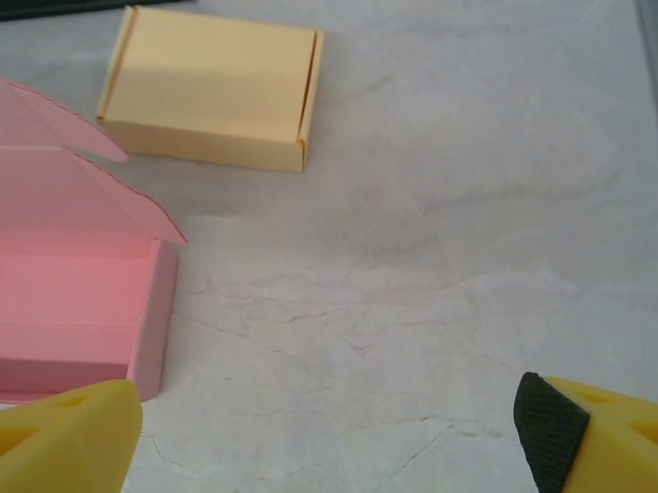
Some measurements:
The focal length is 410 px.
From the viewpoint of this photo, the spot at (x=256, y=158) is 31.0 centimetres away.
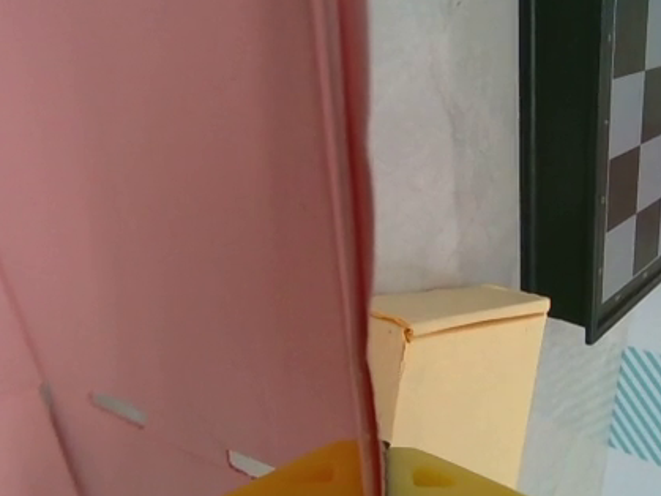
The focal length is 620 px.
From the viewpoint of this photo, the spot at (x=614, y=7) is 28.1 centimetres away.
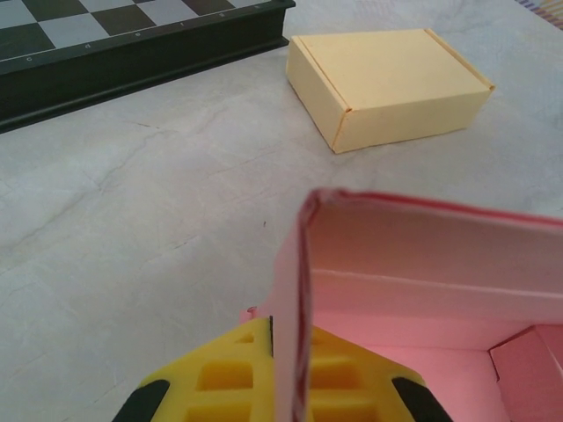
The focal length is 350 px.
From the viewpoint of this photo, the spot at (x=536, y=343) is 17.2 centimetres away.
